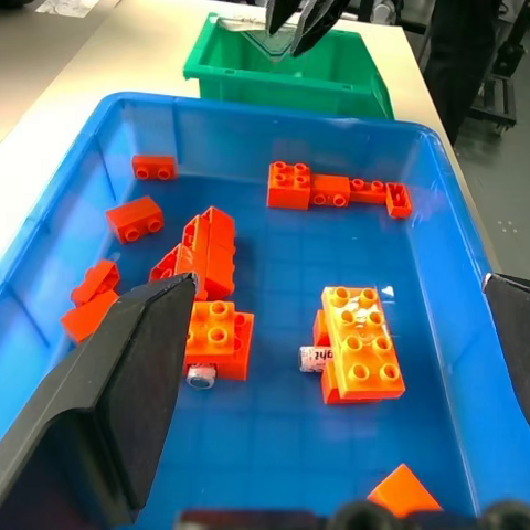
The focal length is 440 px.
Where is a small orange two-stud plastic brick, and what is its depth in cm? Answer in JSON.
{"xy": [134, 220], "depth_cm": 26.5}
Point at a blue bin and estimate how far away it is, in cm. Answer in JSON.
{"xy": [256, 442], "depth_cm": 20.2}
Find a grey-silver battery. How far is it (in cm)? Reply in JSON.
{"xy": [313, 356], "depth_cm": 22.3}
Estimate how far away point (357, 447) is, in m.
0.206
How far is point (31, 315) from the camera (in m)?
0.194
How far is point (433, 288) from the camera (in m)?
0.262
